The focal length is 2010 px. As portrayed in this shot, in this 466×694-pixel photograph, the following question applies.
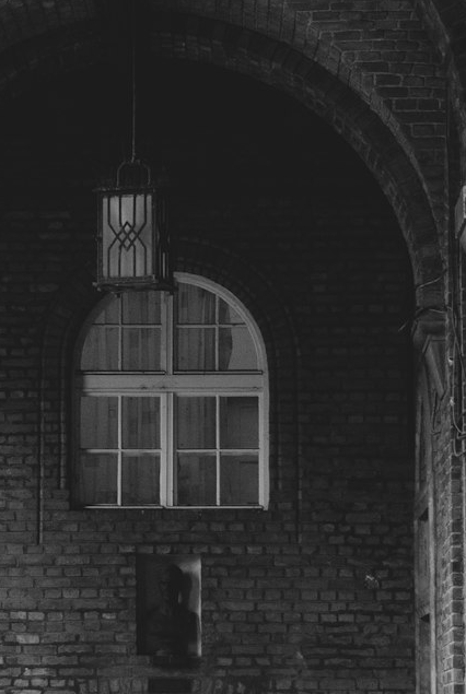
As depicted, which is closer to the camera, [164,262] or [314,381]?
[164,262]

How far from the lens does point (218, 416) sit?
554 inches

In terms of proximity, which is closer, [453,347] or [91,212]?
[453,347]

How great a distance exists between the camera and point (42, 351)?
13.8 m

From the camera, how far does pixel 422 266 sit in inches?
450

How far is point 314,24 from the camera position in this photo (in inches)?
447

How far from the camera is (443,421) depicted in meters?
11.4

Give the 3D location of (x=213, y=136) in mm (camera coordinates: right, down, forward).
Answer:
(-133, -1466, 13974)

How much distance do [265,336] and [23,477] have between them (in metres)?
1.93

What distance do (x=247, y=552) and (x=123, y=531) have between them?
86 cm

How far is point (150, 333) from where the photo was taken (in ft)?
46.3

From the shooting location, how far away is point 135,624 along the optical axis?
13540 millimetres

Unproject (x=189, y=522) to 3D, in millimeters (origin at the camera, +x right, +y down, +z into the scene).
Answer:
(-294, 1198, 13685)

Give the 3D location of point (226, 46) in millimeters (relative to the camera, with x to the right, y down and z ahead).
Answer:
(-38, -1860, 12453)

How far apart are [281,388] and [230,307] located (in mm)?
715

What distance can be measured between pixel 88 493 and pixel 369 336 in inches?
87.9

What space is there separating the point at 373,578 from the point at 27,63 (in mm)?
4178

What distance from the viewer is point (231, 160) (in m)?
13.9

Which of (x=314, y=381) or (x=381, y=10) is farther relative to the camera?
(x=314, y=381)

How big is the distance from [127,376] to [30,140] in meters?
1.79

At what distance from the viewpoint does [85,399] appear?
1407 centimetres
